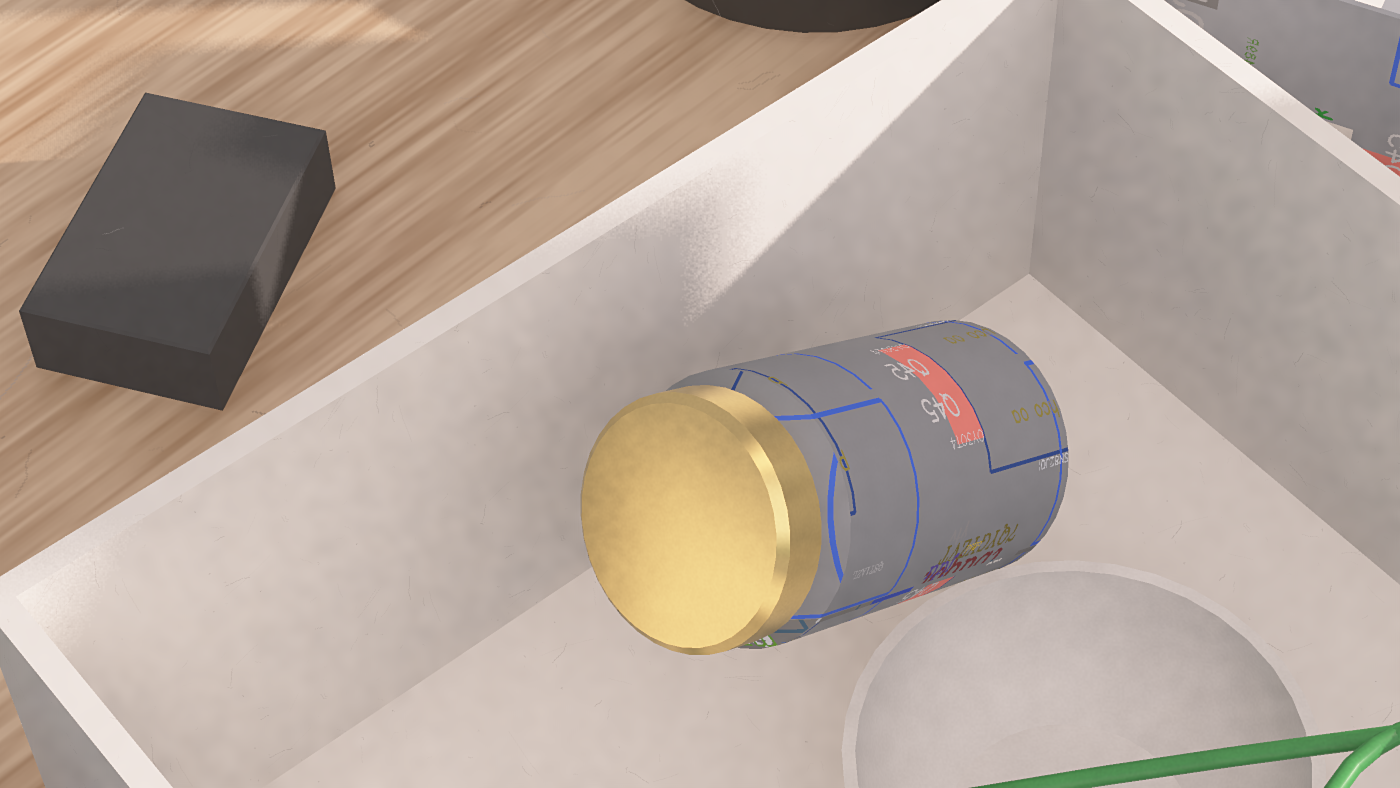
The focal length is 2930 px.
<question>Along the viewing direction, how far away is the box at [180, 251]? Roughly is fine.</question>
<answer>about 768 millimeters</answer>
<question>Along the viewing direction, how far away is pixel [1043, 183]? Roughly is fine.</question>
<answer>about 757 millimeters</answer>
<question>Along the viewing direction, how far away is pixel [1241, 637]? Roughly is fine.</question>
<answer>about 671 millimeters</answer>
